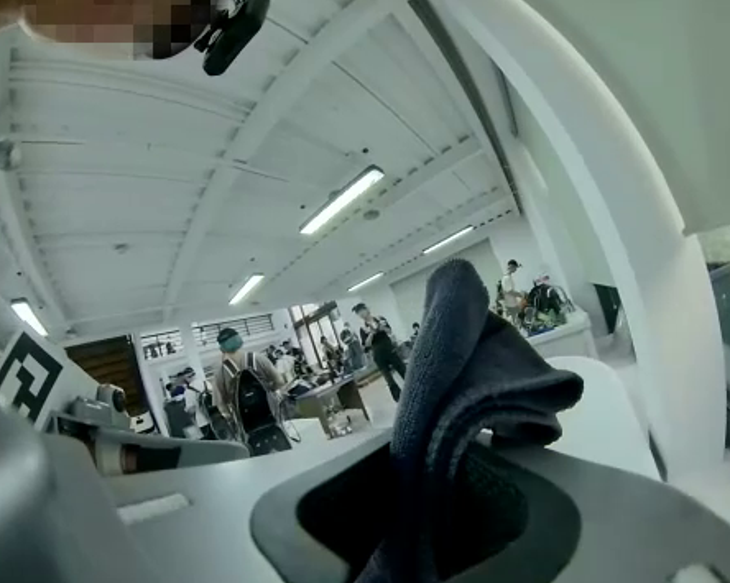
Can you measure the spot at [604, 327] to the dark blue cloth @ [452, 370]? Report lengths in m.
Somewhere around 2.50 m.
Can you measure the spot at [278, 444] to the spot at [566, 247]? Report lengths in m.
Somewhere around 2.94 m.
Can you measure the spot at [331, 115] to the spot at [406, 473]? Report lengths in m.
Somewhere around 2.41 m.
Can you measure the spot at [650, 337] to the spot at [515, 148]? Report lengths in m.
Somewhere around 2.43 m.
